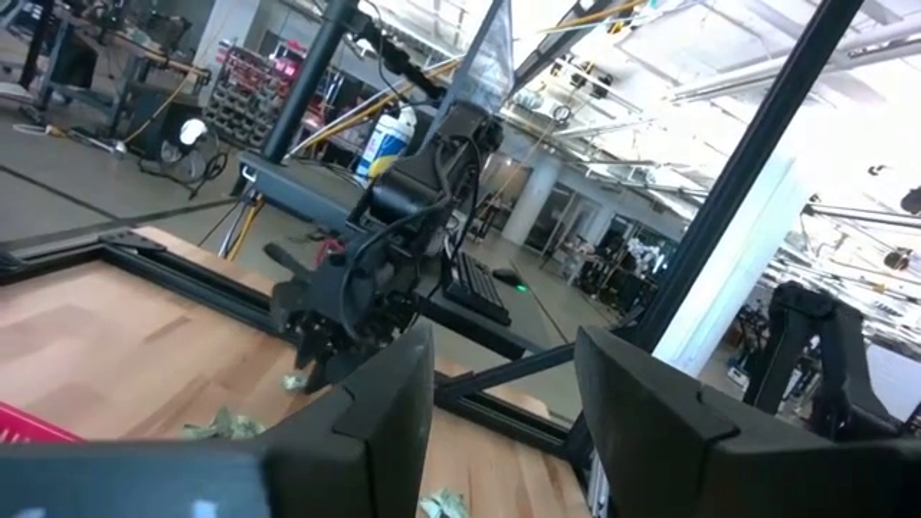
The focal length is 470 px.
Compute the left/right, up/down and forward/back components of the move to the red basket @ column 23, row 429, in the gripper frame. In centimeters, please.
28.6 left; 14.1 down; 13.9 forward
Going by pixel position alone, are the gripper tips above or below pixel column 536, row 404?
above
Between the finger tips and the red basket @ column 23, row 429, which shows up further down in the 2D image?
the red basket @ column 23, row 429
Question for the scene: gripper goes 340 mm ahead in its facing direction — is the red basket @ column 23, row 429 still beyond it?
nope
